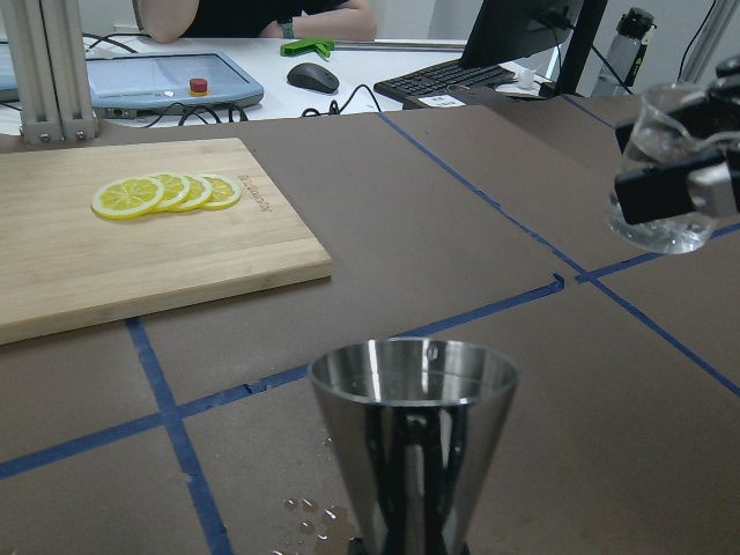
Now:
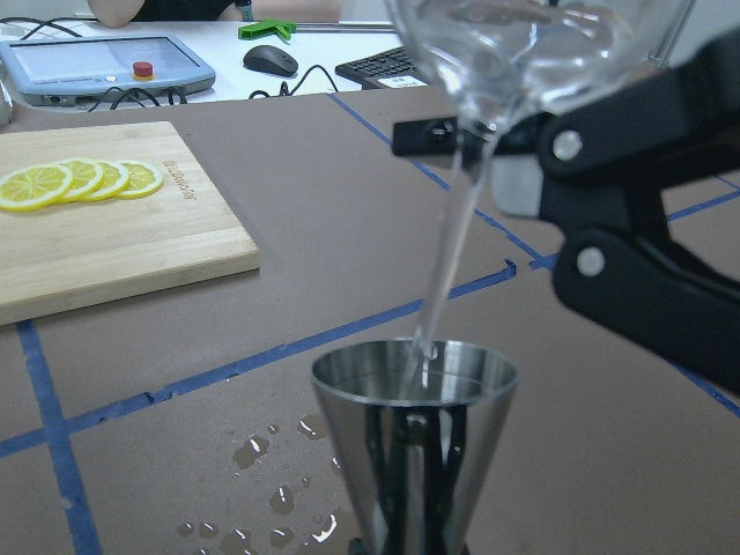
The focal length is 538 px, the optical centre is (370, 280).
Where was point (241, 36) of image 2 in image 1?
[283, 53]
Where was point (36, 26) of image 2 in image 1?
[94, 41]
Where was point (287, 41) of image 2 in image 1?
[326, 58]
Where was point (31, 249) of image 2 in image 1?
[134, 253]
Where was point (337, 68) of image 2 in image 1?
[375, 86]
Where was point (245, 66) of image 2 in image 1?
[289, 83]
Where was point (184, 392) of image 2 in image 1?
[277, 385]
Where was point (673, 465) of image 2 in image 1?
[718, 466]
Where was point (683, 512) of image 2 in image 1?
[729, 508]
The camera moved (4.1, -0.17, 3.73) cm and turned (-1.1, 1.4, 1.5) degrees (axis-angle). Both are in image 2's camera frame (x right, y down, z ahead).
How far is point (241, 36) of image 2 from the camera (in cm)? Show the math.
In image 1: (283, 53)
Lens distortion: small
Without the rotation = (283, 53) rotated by (1.1, -1.4, -1.5) degrees = (263, 42)
Parallax in x = 263 - 241 = 22 px
Pixels from centre = 263 - 370 = -107 px
Depth = (focal length * move right - pixels from centre * move ahead) / parallax = (538 * 4.1 - (-107) * 3.73) / 22 = (2205.8 - (-399.11)) / 22 = 2604.91 / 22 = 118.4 cm
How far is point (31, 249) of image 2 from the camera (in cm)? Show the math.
In image 1: (134, 253)
Lens distortion: small
Without the rotation = (134, 253) rotated by (1.1, -1.4, -1.5) degrees = (117, 249)
Parallax in x = 117 - 31 = 86 px
Pixels from centre = 117 - 370 = -253 px
Depth = (focal length * move right - pixels from centre * move ahead) / parallax = (538 * 4.1 - (-253) * 3.73) / 86 = (2205.8 - (-943.69)) / 86 = 3149.49 / 86 = 36.6 cm
